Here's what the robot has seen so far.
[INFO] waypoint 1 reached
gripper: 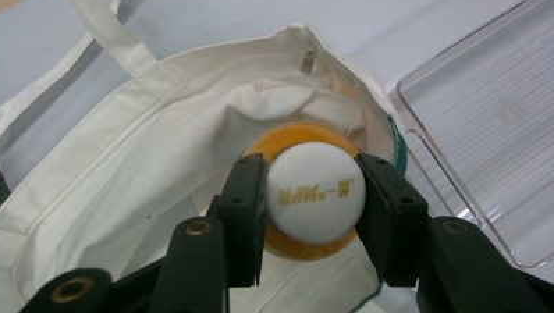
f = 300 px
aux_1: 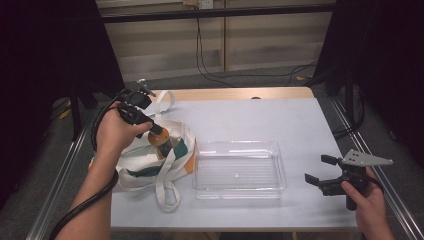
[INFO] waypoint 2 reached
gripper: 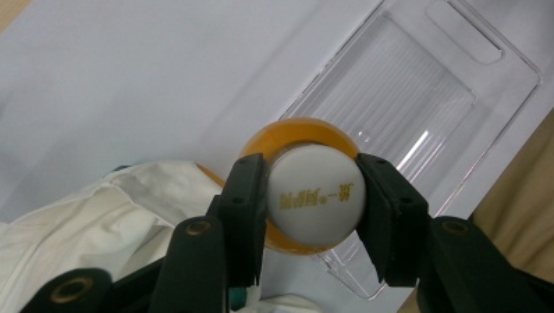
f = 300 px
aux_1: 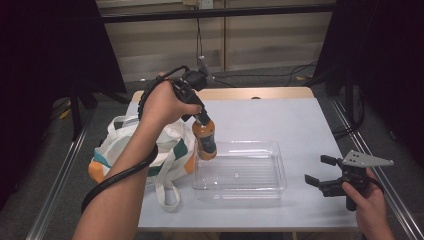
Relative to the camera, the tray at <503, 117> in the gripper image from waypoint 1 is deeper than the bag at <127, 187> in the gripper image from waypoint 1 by 10 centimeters.
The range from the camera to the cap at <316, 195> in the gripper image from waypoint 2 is 9 centimeters.
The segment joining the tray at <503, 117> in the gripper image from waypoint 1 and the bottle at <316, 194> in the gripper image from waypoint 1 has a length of 29 centimeters.
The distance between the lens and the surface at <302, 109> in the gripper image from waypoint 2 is 32 centimeters.
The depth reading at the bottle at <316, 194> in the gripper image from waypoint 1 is 9 centimeters.
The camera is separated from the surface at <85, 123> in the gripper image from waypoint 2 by 30 centimeters.
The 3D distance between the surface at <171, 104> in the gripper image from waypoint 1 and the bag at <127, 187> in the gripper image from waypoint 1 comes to 8 centimeters.
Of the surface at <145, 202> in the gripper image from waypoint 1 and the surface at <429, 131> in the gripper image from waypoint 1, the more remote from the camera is the surface at <429, 131> in the gripper image from waypoint 1.
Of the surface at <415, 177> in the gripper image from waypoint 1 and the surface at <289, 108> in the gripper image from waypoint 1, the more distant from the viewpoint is the surface at <415, 177> in the gripper image from waypoint 1.
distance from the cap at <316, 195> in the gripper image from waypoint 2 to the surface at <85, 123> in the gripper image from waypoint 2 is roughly 30 centimeters
